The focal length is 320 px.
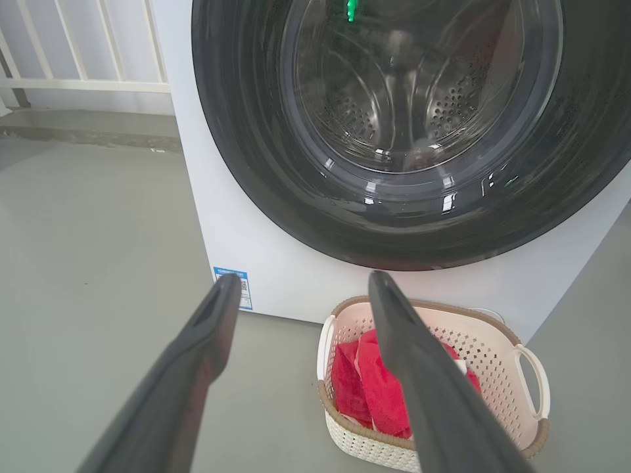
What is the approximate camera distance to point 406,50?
0.365 metres

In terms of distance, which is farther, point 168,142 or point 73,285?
point 168,142

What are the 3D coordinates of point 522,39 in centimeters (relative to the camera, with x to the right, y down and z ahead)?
(21.1, -20.1, 32.0)

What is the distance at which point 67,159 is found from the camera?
4.220 ft

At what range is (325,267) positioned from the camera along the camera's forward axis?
537 mm

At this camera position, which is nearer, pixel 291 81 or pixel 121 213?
pixel 291 81

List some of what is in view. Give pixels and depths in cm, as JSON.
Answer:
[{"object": "cream basket", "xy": [500, 355], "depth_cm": 48.8}, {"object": "washing machine", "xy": [251, 250], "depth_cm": 54.5}]

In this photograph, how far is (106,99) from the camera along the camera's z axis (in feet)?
4.449

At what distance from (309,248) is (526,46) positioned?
1.210ft

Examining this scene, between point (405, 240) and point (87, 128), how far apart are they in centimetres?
147.8

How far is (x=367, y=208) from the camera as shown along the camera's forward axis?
1.425 ft

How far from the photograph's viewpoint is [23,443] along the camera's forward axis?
45.8 cm

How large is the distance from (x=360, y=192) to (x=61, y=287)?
2.423 feet

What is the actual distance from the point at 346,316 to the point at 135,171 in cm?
106.4

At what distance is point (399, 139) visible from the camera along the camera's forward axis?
1.402 feet

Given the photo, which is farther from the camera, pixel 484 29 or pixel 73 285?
pixel 73 285

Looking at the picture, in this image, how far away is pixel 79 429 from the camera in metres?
0.480

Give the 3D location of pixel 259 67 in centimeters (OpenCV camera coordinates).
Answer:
(-6.4, -19.3, 35.9)
